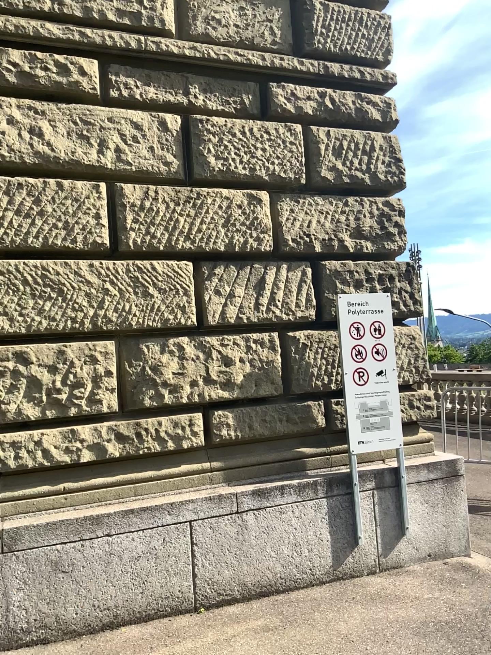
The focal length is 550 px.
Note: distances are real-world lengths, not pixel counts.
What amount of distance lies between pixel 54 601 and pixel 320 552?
1.65 m

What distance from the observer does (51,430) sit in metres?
3.23

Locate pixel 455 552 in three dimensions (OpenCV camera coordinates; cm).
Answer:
(153, 169, 397)

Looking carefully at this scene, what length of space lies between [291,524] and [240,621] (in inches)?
26.9

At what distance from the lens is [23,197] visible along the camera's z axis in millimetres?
3311

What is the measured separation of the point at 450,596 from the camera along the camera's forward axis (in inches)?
131

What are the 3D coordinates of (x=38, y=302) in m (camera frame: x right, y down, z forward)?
(-1.23, -0.11, 3.27)

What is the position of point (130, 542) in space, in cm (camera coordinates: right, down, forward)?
(-67, 130, 320)

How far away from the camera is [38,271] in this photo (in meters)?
3.28

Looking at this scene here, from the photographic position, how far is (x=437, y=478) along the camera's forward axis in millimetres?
3998

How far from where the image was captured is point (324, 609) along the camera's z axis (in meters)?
3.19

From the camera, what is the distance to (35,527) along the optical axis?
303 centimetres

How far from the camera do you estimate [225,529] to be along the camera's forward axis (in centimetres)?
340

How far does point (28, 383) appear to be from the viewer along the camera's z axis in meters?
3.19

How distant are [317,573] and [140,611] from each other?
114 cm
